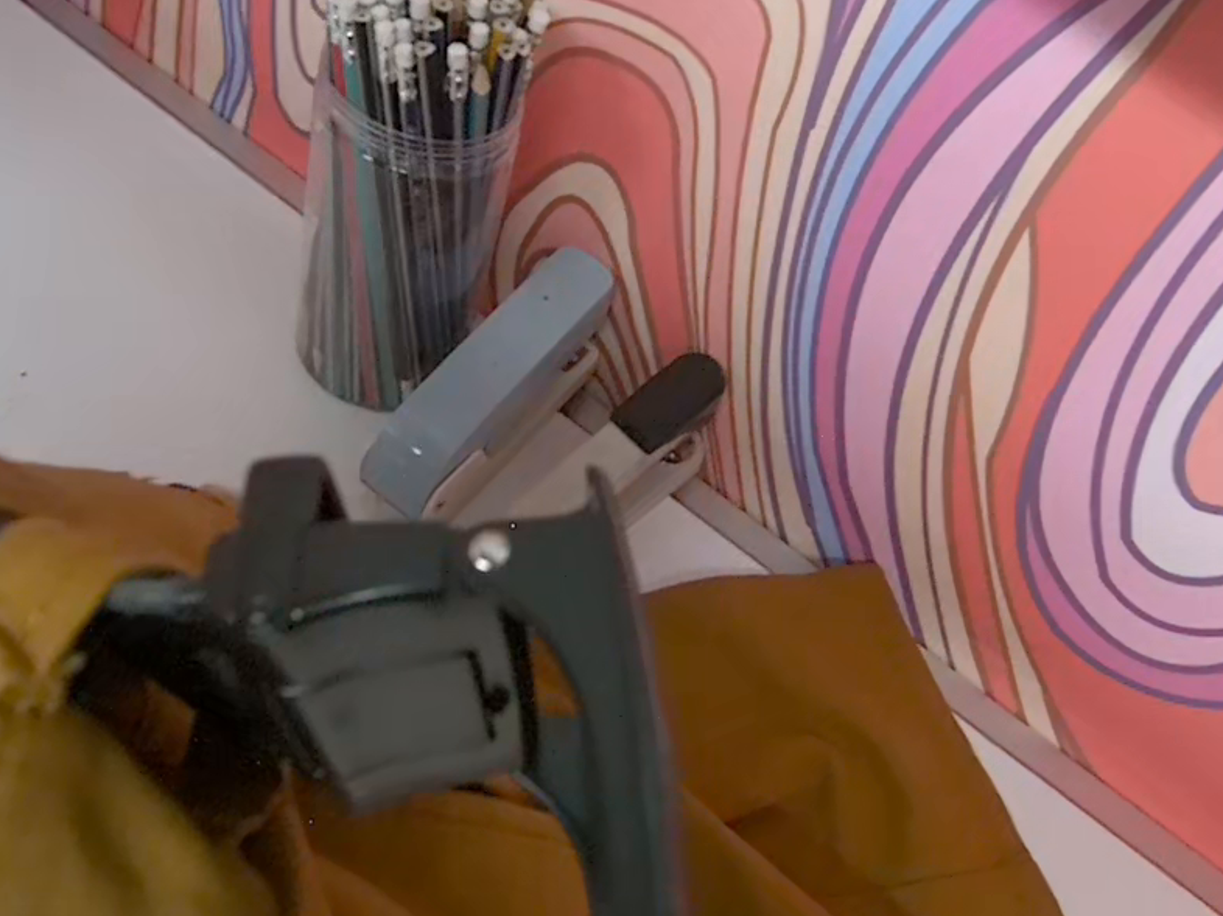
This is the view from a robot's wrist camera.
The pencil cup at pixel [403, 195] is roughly 80 millimetres across.
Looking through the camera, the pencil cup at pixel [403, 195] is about 426 millimetres away.
